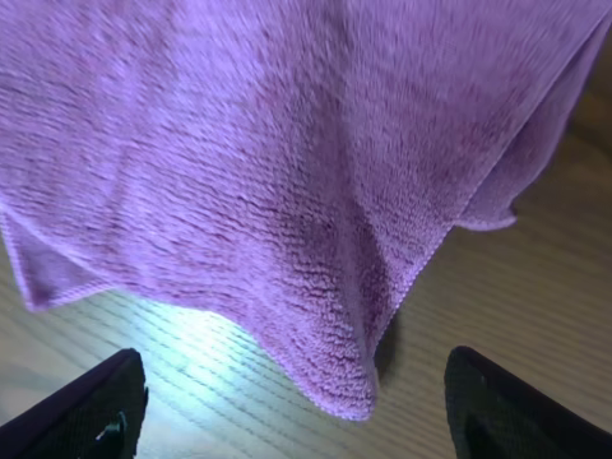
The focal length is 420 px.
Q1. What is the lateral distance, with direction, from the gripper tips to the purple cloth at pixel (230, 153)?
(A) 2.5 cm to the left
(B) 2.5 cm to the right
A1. (A) 2.5 cm to the left

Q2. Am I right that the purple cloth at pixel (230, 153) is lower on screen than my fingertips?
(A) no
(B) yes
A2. (A) no

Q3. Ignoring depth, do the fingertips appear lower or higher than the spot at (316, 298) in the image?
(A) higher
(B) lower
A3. (B) lower

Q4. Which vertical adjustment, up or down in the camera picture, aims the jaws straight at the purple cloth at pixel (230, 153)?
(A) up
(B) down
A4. (A) up

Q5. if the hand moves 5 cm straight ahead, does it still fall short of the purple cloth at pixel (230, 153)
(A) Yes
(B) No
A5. (A) Yes

